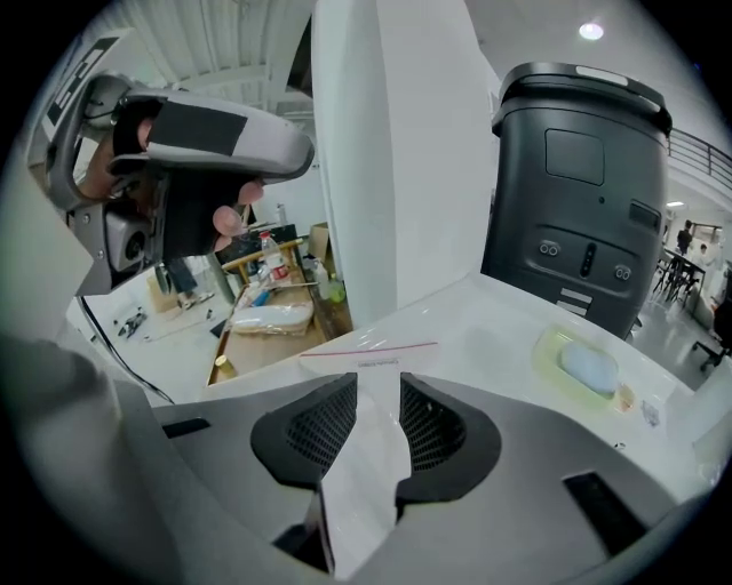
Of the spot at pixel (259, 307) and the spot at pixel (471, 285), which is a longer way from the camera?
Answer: the spot at pixel (259, 307)
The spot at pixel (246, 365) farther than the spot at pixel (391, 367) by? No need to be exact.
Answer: 16 cm
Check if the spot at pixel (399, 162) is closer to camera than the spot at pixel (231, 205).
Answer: no
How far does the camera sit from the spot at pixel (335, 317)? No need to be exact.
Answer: 117 cm
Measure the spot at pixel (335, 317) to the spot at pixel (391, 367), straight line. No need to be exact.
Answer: 104 cm
